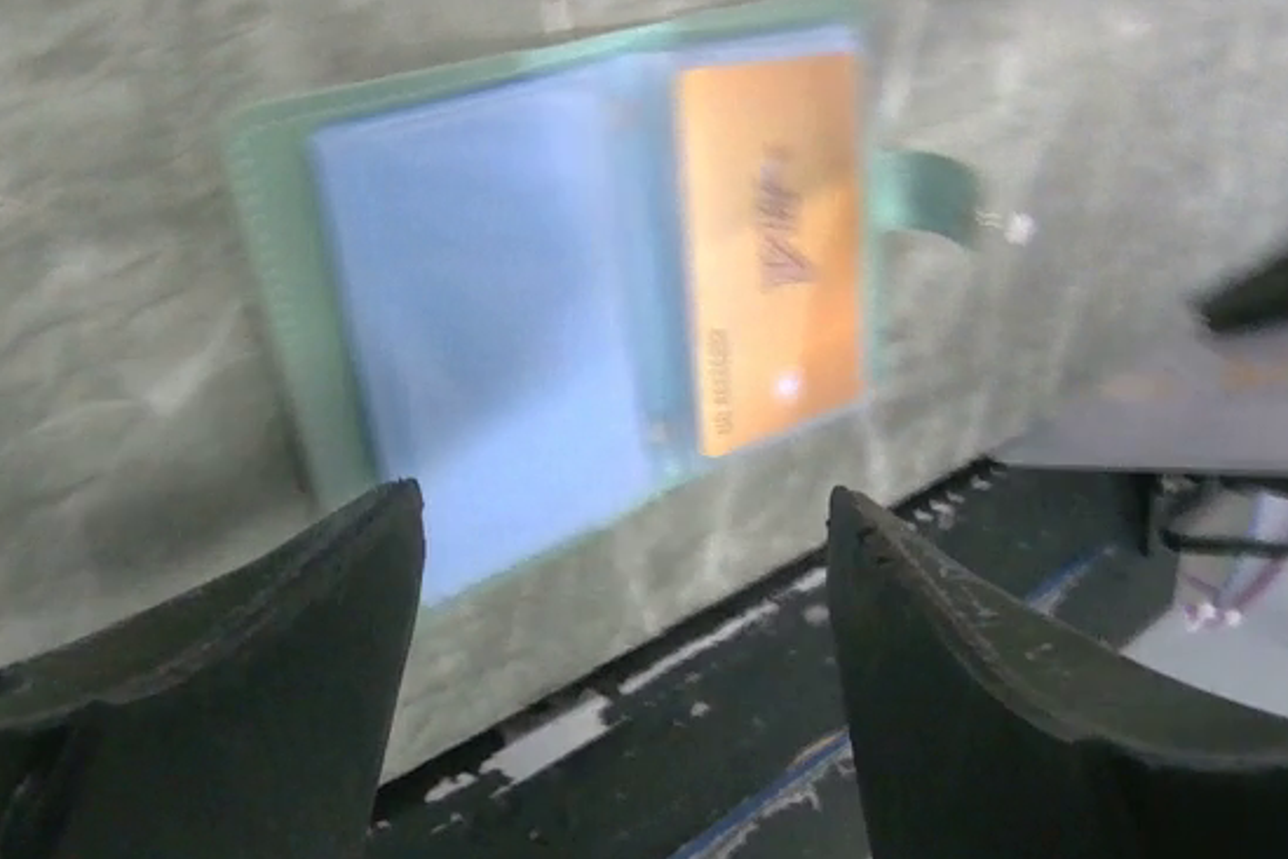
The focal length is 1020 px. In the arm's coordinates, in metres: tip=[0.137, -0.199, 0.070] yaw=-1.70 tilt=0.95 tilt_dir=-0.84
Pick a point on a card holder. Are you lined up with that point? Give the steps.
Card holder: pixel (463, 193)
Going straight down, the gripper lands at: (426, 425)
Gap right in the picture ≈ 0.007 m
Gap up in the picture ≈ 0.043 m
Picture right, in the arm's axes = (cos(yaw), sin(yaw)) = (cos(-1.70), sin(-1.70)) = (-0.129, -0.992)
Picture up, in the arm's axes = (-sin(yaw), cos(yaw)) = (0.992, -0.129)
Move = gap right × picture right + gap up × picture up = 0.007 × (-0.129, -0.992) + 0.043 × (0.992, -0.129) = (0.042, -0.012) m
Target = tip + move = (0.137, -0.199) + (0.042, -0.012) = (0.179, -0.211) m
Length of the move = √(0.042² + (-0.012)²) = 0.044 m
Lined up (within 0.02 m)? 0.044 ≥ 0.02, so no
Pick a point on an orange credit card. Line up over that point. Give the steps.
Orange credit card: pixel (773, 210)
Going straight down, the gripper lands at: (426, 425)
Gap right in the picture ≈ 0.082 m
Gap up in the picture ≈ 0.039 m
Picture right, in the arm's axes = (cos(yaw), sin(yaw)) = (cos(-1.70), sin(-1.70)) = (-0.129, -0.992)
Picture up, in the arm's axes = (-sin(yaw), cos(yaw)) = (0.992, -0.129)
Move = gap right × picture right + gap up × picture up = 0.082 × (-0.129, -0.992) + 0.039 × (0.992, -0.129) = (0.028, -0.086) m
Target = tip + move = (0.137, -0.199) + (0.028, -0.086) = (0.165, -0.285) m
Length of the move = √(0.028² + (-0.086)²) = 0.090 m
Lined up already (within 0.02 m)? 0.090 ≥ 0.02, so no
